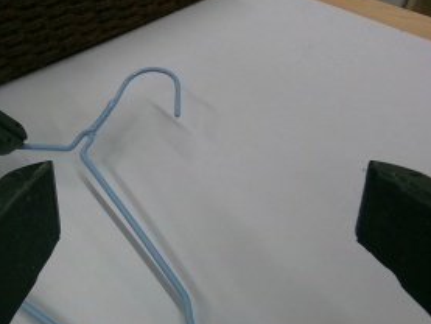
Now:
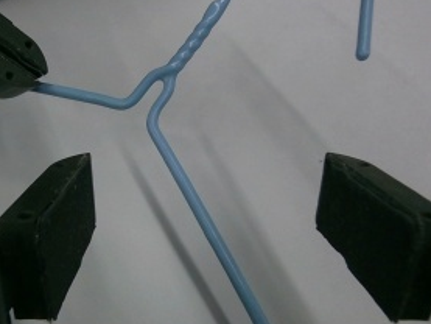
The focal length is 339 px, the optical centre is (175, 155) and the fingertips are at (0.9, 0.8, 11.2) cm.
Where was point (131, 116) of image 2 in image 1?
[73, 154]
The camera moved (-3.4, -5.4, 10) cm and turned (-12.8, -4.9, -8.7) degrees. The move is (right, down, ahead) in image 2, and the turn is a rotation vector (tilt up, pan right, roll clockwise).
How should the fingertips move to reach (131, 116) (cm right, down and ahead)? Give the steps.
Match in image 1: (73, 154)
Lens distortion: small
Corrected for the turn = (73, 154) rotated by (12.8, 4.9, 8.7) degrees = (108, 64)
Disparity in y = 64 − 116 = -52 px
Pixels from centre = 64 − 155 = -91 px
Depth = (focal length × move down − pixels from centre × move ahead) ÷ disparity = (339 × (-5.4) − (-91) × 10) ÷ (-52) = (-1830.6 − (-910)) ÷ (-52) = -920.6 ÷ (-52) = 17.7 cm
Right of the camera = (x − centre x) × depth ÷ focal length = (131 − 175) × 17.7 ÷ 339 = -2.3 cm
Down from the camera = (y − centre y) × depth ÷ focal length = (116 − 155) × 17.7 ÷ 339 = -2.0 cm
Offset = (right, down, depth) − fingertips = (-2.3, -2.0, 17.7) − (0.9, 0.8, 11.2) = (-3.2, -2.8, 6.5) cm
Between the fingers? no
